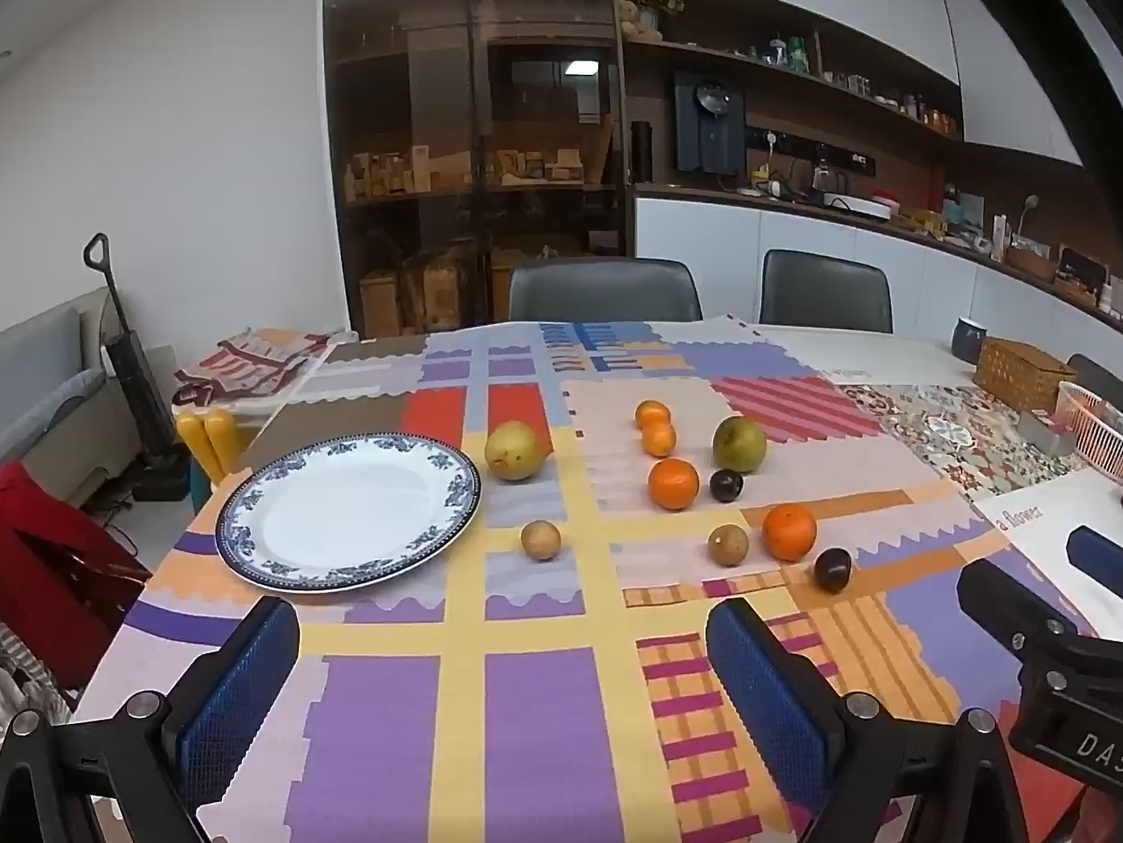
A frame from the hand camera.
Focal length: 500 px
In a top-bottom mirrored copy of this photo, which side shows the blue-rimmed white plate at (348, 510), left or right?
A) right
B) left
B) left
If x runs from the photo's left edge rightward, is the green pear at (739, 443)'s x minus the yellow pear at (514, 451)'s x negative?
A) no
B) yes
A) no
